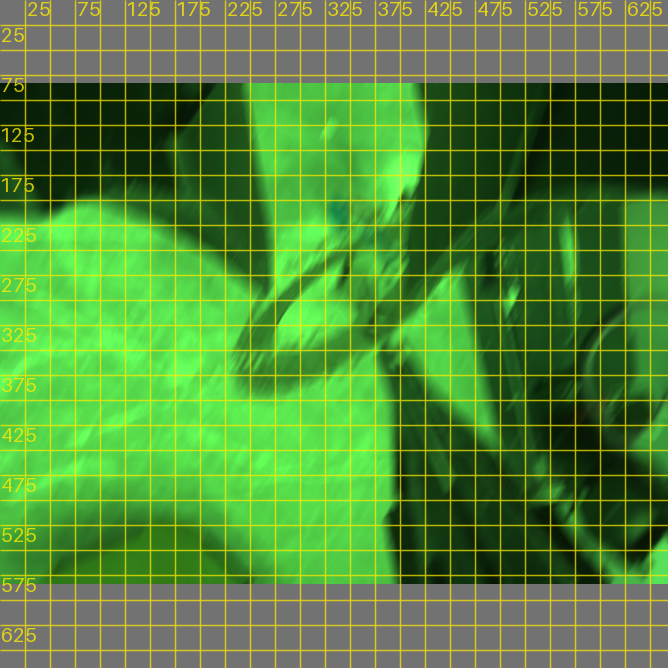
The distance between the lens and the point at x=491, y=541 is 0.129 m.
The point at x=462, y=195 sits 0.089 m from the camera.
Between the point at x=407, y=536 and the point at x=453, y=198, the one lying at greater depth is the point at x=407, y=536.
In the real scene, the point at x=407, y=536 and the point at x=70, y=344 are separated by 0.347 m, point to point.
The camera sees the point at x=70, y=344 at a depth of 0.376 m.
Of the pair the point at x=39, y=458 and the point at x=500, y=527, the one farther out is the point at x=39, y=458.
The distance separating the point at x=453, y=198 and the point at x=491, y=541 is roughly 0.106 m.
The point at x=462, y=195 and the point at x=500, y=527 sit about 0.104 m from each other.
